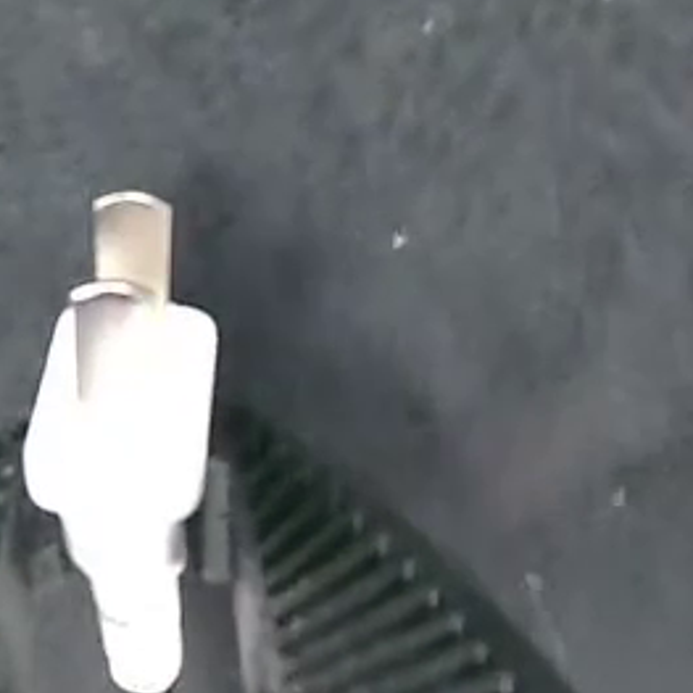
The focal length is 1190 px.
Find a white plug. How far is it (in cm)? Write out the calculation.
Position in the image: (119, 425)
Edges: (29, 429), (207, 452)
Span in the image = √((207 − 29)² + (452 − 429)²) = 179 px
Real span ≈ 1.7 cm
Distance from the camera = focal length × real span ÷ span in the image = 1190 × 1.7 ÷ 179 = 11.3 cm
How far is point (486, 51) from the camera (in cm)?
10.5
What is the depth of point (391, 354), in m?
0.120
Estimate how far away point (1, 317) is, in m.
0.120
